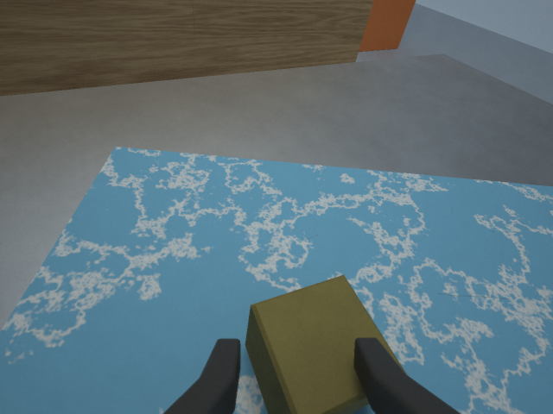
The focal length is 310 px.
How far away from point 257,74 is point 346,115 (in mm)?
122

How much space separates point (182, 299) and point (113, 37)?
455 millimetres

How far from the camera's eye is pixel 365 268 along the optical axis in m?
0.18

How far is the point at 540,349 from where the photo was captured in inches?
6.25

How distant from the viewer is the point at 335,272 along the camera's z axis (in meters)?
0.18

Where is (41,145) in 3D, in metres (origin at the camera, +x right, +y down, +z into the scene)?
(-0.172, -0.045, 0.224)

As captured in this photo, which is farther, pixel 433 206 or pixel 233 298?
pixel 433 206

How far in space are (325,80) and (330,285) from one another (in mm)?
318

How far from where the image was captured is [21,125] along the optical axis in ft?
0.78

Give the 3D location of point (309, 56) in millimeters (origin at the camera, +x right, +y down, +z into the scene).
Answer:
(69, -313, 635)

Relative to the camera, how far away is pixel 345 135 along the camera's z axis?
0.946ft

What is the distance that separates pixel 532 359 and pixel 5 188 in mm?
314

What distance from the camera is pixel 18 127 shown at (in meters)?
0.24

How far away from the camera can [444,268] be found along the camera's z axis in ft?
0.62

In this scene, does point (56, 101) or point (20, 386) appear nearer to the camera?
point (20, 386)

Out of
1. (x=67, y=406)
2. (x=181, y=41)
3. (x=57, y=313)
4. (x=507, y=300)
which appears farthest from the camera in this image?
(x=181, y=41)

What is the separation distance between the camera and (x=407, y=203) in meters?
0.23
